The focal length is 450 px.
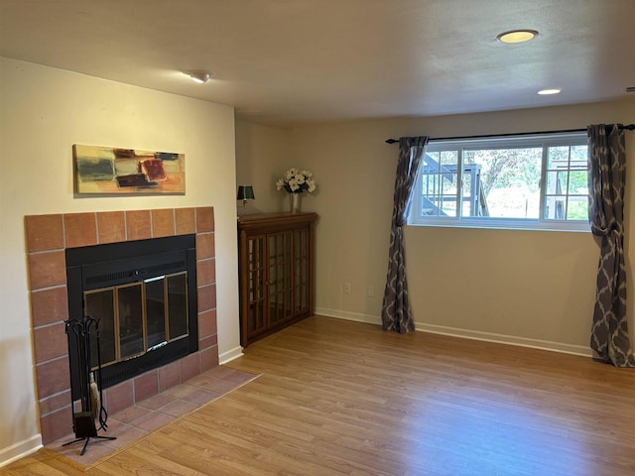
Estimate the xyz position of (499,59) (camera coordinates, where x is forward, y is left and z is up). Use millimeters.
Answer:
(2439, -979, 958)

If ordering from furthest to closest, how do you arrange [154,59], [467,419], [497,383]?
1. [497,383]
2. [467,419]
3. [154,59]

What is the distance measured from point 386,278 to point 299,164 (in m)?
1.66

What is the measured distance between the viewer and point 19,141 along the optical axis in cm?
243

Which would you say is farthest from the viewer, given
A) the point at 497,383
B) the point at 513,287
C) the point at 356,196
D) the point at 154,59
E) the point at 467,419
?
the point at 356,196

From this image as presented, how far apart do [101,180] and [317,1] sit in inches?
73.0

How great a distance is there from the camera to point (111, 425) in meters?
2.83

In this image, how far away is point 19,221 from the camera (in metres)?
2.44

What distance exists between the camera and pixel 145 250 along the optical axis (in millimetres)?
3139

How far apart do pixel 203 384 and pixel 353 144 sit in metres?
2.87

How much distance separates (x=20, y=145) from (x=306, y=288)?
10.9ft

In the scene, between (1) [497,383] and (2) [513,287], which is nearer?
(1) [497,383]

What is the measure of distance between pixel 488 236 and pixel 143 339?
10.3 feet

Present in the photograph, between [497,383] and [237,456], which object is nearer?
[237,456]

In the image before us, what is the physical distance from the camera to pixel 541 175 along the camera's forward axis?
13.5ft

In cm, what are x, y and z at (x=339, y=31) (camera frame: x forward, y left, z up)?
(197, -10, 90)

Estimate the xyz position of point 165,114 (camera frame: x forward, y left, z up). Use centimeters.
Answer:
(324, 109, 88)

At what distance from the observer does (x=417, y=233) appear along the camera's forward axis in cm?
464

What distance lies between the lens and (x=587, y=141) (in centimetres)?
386

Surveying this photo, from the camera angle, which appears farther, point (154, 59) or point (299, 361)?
point (299, 361)

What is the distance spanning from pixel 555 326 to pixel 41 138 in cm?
421

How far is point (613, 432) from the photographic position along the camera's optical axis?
272 centimetres

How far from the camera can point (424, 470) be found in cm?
237
